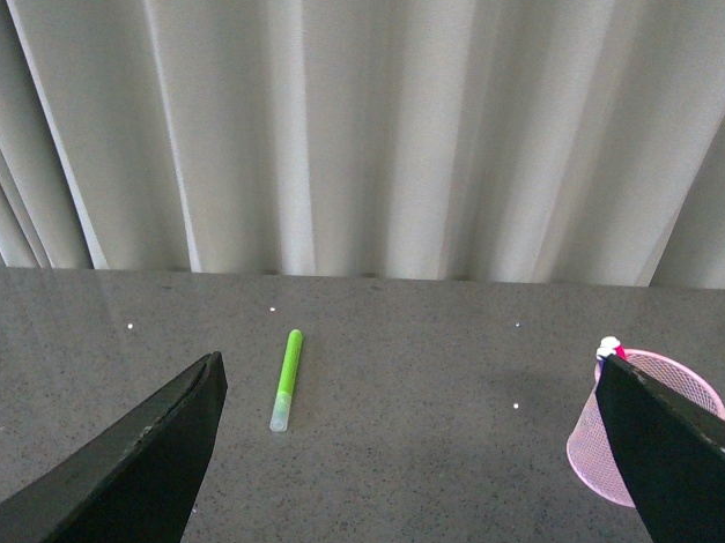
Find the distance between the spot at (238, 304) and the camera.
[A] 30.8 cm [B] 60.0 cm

B

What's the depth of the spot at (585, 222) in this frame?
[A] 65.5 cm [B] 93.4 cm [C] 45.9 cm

A

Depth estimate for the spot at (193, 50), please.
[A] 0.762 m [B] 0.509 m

B

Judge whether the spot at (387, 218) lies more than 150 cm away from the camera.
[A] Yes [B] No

B

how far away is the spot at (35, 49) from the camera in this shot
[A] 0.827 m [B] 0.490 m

B

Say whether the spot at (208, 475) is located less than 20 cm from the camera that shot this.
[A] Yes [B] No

B

